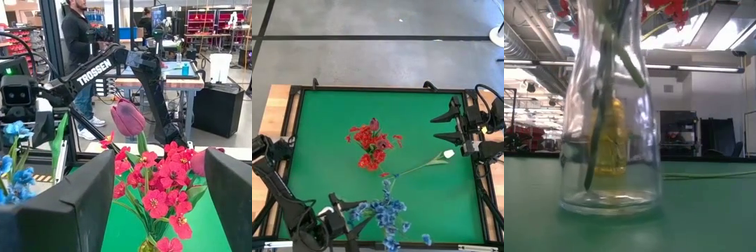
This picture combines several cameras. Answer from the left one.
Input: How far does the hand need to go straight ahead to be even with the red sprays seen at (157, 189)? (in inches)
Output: About 5.7 inches, forward only.
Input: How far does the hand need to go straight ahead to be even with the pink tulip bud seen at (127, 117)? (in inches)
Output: About 5.8 inches, forward only.
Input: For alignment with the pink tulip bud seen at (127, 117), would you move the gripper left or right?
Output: I'm going with left.
